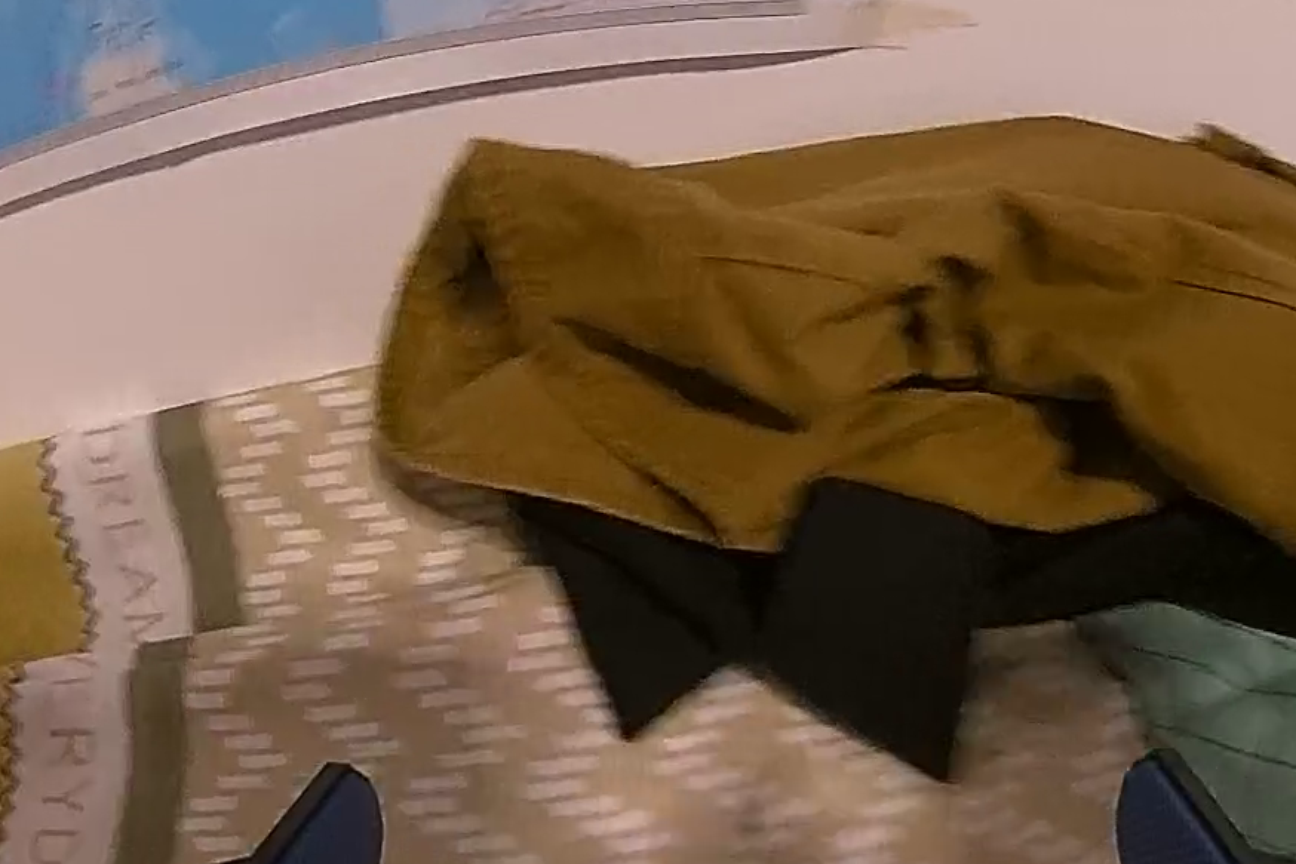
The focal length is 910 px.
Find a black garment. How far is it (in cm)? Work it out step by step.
Position in the image: (860, 617)
Endpoints: (945, 777), (962, 514)
Size in pixels = √((962 - 945)² + (777 - 514)²) = 264 px
Real size ≈ 7.2 cm
Depth = focal length · real size / size in pixels = 910 · 7.2 / 264 = 24.8 cm
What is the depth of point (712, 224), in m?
0.234
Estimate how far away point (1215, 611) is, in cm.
26.7
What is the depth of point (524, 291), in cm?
25.2
